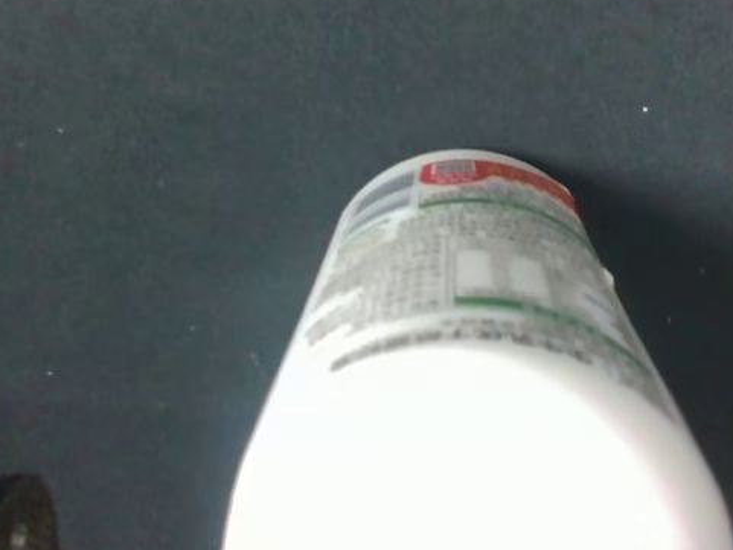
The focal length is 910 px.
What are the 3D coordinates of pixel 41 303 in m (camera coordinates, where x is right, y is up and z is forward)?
(-0.073, -0.007, 0.209)

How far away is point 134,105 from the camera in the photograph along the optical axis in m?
0.194

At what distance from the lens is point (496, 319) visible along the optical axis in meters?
0.099

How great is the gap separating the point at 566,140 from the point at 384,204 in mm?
55

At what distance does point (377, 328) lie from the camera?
0.100 meters

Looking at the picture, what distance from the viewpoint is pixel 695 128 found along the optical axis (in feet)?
0.614

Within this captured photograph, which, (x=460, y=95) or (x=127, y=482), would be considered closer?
(x=460, y=95)

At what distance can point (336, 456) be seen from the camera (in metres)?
0.088

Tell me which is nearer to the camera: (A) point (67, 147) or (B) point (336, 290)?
(B) point (336, 290)

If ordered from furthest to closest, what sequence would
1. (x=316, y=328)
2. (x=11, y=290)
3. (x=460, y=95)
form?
(x=11, y=290), (x=460, y=95), (x=316, y=328)

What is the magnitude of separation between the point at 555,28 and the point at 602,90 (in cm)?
1.6

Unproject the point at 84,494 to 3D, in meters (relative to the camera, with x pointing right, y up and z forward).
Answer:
(-0.068, -0.053, 0.224)

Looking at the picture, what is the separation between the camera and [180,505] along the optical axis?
22.3 cm

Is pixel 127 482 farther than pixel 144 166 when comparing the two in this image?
Yes

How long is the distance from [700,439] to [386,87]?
105 millimetres

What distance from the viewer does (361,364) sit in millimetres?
94

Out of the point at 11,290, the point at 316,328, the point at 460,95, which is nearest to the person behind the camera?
the point at 316,328

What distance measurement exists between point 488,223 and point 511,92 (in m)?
0.067

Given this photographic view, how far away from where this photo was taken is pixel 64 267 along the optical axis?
20.6 cm

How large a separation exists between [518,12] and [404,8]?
0.023 meters

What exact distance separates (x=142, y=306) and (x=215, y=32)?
0.063 metres

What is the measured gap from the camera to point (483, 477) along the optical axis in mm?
85

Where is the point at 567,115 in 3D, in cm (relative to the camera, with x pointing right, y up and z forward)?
(4.1, 3.3, 18.8)
